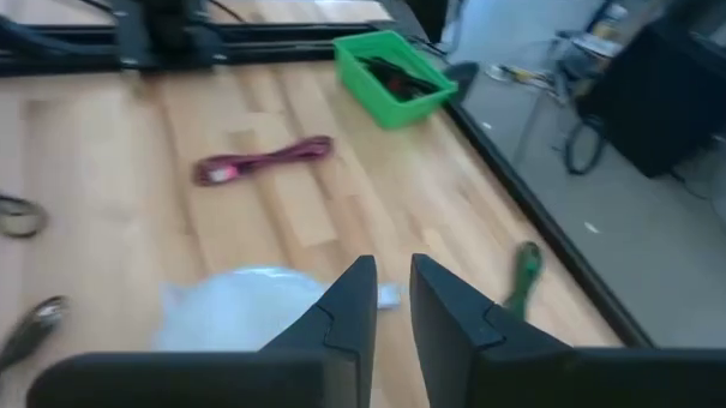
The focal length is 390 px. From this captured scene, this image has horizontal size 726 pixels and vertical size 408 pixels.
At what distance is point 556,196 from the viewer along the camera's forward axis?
1878 mm

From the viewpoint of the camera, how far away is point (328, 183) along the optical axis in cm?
46.0

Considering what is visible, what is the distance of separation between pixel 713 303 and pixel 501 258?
6.191ft

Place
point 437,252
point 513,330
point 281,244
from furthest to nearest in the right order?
point 437,252 > point 281,244 > point 513,330

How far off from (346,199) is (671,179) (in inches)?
98.45

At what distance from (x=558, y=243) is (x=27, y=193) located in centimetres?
57.1

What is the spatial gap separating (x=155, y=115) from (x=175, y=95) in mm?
43

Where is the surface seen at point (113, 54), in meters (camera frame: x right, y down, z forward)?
(-0.306, -0.184, 0.471)

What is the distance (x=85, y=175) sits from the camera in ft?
1.268

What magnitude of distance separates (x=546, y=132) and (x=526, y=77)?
1.750ft

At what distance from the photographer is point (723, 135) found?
2127 mm

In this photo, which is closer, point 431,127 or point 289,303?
point 289,303

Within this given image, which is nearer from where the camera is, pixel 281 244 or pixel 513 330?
pixel 513 330

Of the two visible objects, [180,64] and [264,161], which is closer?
[264,161]

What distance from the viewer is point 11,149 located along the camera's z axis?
384 mm

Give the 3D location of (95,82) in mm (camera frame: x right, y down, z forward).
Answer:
(-324, -148, 465)

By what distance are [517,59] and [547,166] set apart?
1.027 metres

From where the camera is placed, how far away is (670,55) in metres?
1.903

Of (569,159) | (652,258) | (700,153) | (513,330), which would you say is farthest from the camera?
(700,153)

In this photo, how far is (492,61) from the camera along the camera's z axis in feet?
8.398

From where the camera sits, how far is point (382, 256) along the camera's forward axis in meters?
0.417

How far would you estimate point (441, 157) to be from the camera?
53.7 centimetres

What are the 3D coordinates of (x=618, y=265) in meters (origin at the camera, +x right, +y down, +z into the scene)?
(1.116, 0.270, 1.695)
